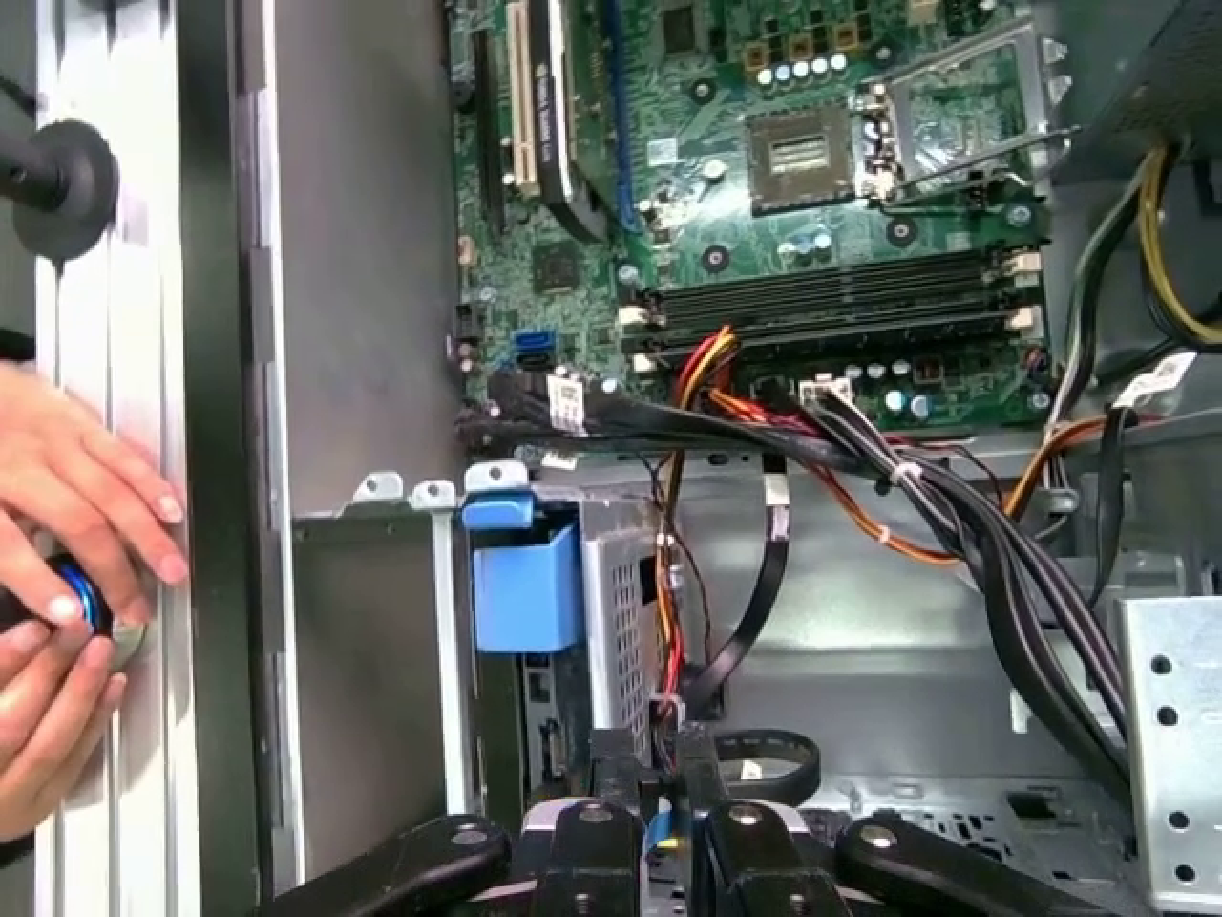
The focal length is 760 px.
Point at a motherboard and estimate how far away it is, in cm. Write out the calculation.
Position in the image: (799, 172)
Opposite edges: (459, 216), (1047, 216)
Apparent size = 1047 - 459 = 588 px
Physical size ≈ 24.9 cm
Depth = focal length * physical size / apparent size = 760 * 24.9 / 588 = 32.2 cm
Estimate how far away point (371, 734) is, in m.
0.259
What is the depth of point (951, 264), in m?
0.291
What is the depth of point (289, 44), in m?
0.244
